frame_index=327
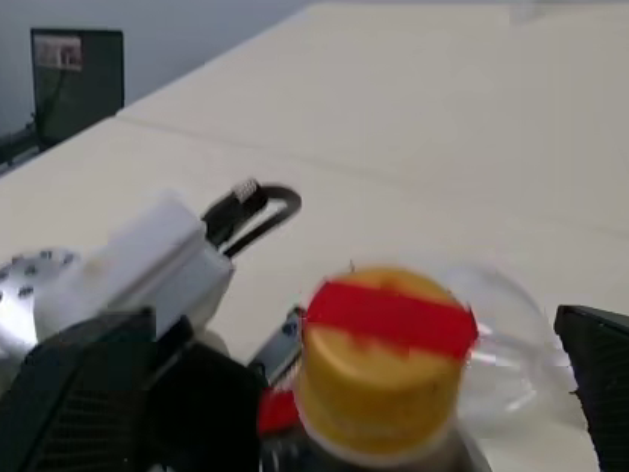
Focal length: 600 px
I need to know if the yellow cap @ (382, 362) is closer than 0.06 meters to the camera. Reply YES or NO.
NO

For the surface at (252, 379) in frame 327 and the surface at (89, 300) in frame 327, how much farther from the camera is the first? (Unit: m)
about 0.05 meters

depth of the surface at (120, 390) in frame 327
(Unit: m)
about 0.08 meters

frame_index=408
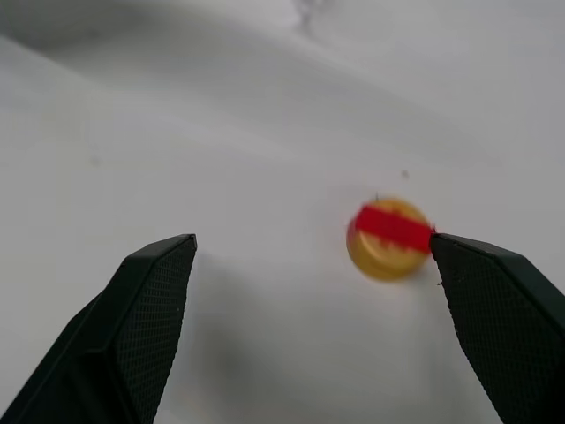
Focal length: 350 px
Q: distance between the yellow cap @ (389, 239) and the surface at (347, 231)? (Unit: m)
about 0.02 meters

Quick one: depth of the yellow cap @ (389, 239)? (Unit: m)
about 0.12 meters

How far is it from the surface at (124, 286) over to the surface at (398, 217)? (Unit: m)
about 0.09 meters

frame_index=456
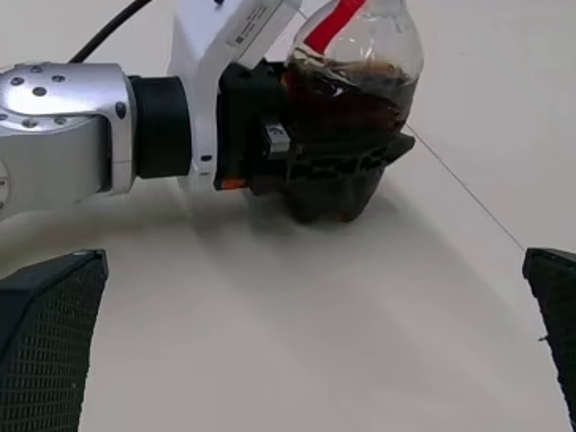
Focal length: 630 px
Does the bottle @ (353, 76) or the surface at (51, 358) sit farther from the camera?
the bottle @ (353, 76)

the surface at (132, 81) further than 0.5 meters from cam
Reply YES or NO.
NO

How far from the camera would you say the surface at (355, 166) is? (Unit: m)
about 0.32 meters

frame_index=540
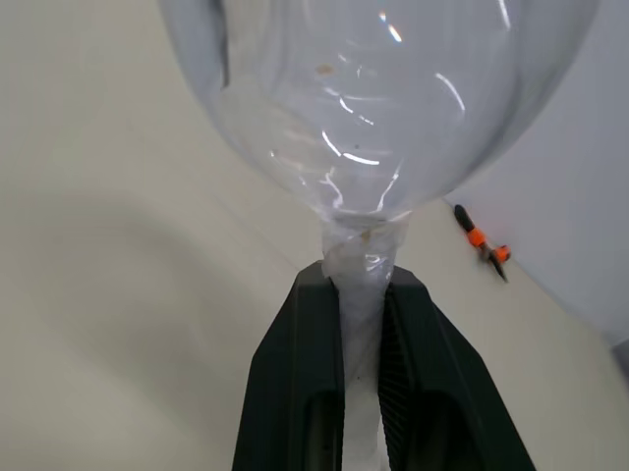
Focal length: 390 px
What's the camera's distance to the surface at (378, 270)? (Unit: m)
about 0.07 meters

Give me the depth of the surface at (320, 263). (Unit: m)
about 0.09 meters

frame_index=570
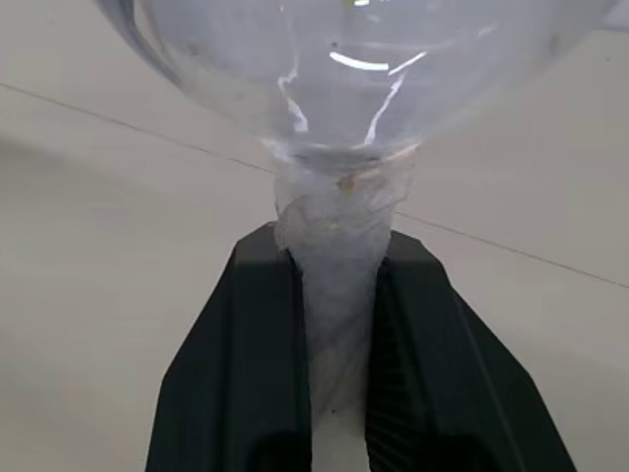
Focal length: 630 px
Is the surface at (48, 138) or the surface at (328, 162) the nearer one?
the surface at (328, 162)

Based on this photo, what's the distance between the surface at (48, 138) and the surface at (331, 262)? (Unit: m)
about 0.26 meters

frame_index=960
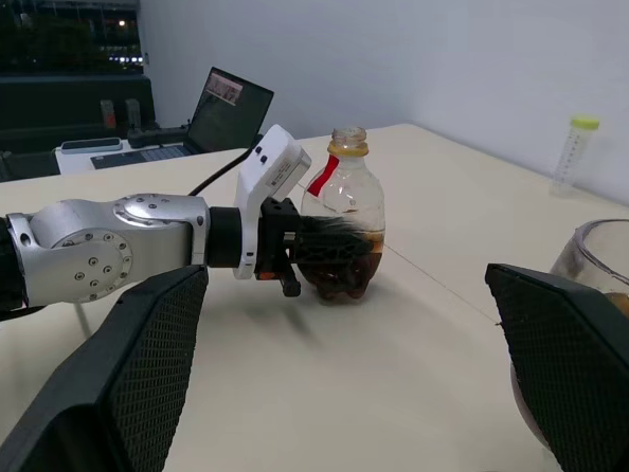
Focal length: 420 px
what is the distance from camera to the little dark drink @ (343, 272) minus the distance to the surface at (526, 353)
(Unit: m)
about 0.27 meters

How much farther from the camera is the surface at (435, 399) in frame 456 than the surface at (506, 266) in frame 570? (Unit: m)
0.06 meters

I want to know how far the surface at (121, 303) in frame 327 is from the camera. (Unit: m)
about 0.13 meters

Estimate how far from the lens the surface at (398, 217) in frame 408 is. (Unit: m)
about 0.12 meters

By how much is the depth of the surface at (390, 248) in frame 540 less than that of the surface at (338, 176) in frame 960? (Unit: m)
0.27 meters

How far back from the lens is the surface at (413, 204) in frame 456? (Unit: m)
about 0.38 meters

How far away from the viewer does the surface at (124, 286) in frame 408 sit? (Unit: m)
about 0.07 meters

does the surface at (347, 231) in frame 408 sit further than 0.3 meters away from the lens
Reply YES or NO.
NO

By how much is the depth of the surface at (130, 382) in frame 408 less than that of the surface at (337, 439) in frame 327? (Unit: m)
0.05 meters

